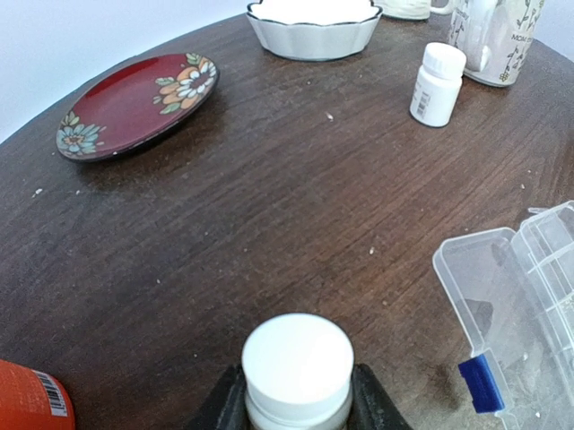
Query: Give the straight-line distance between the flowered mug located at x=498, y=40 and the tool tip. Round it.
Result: about 0.31 metres
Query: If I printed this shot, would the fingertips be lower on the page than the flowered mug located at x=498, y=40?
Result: yes
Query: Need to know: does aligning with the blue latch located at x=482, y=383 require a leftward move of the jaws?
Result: no
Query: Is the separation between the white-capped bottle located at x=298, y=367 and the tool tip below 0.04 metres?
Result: yes
